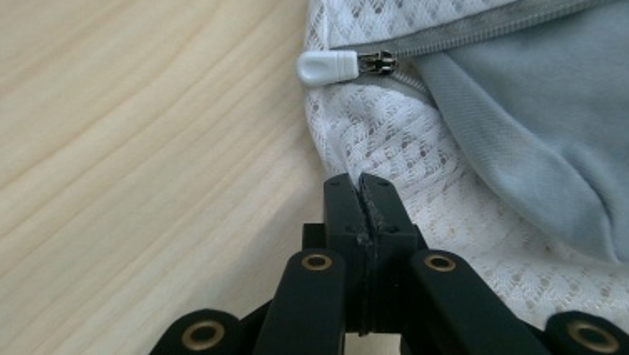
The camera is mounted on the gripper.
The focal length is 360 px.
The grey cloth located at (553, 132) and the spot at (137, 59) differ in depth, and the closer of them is the grey cloth located at (553, 132).
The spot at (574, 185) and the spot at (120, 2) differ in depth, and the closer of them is the spot at (574, 185).
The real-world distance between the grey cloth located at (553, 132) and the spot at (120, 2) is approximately 0.17 m.
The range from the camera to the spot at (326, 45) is 0.11 m.
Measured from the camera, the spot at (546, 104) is 0.10 m away.
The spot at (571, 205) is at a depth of 0.10 m.
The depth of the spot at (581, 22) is 0.10 m.
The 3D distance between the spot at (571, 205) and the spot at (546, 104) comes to 0.03 m.
